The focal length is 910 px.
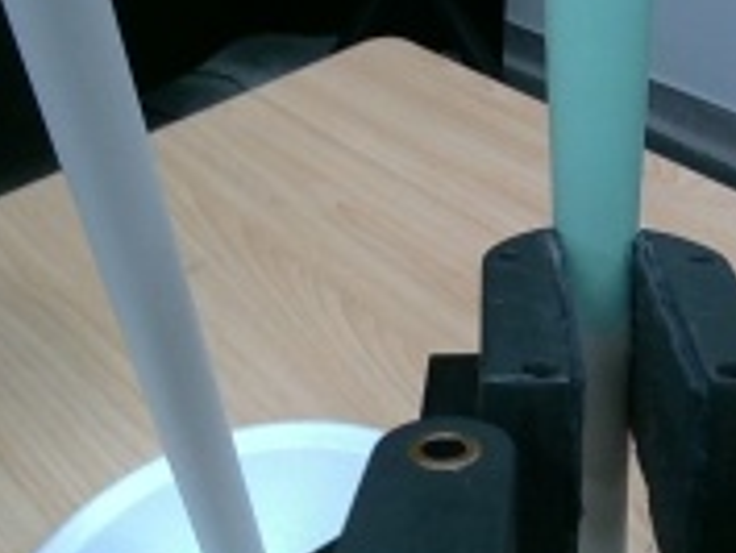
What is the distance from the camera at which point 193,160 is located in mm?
627

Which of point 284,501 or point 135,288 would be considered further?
point 284,501

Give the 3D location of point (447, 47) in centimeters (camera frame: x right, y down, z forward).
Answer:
(14.9, -42.3, 165.9)

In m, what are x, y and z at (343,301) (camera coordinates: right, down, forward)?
(-0.011, 0.014, 0.507)

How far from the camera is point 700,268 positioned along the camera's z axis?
0.090 metres

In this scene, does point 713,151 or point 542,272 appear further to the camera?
point 713,151

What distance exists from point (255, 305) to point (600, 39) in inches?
17.20

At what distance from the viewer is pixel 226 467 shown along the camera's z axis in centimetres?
27.1

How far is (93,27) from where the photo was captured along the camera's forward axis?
0.588 ft

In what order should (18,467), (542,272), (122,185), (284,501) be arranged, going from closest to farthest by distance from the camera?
(542,272) → (122,185) → (284,501) → (18,467)

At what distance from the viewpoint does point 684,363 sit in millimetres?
76

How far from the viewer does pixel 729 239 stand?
1.683ft

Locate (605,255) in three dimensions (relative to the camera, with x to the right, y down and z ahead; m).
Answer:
(0.026, -0.002, 0.095)

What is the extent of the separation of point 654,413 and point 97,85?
13.7 centimetres

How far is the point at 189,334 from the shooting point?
0.237m

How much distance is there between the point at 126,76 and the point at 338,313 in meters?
0.316

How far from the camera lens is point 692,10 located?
1.575 metres

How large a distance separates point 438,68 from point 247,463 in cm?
39.3

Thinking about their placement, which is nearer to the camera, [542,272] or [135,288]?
[542,272]

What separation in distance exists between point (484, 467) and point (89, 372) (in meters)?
0.443

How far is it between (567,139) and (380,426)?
0.356m

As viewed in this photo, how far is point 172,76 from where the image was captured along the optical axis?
1841 millimetres

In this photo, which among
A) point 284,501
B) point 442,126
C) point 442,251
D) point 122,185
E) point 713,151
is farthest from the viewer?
point 713,151
